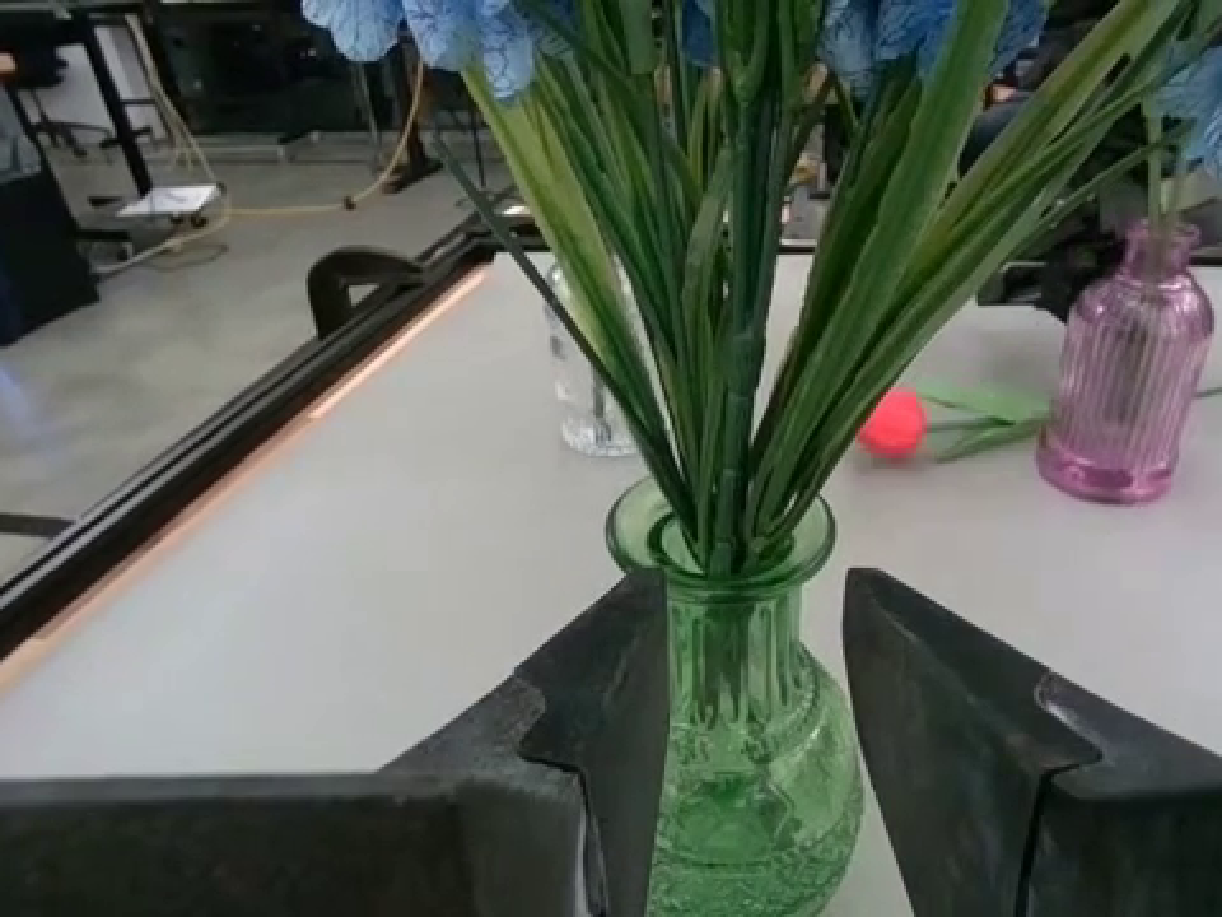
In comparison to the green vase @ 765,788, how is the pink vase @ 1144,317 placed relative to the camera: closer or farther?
farther
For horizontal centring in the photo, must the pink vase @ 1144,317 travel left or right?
left
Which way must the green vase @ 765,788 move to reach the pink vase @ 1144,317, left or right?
right
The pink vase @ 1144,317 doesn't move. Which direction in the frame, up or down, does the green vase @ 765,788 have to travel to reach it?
up
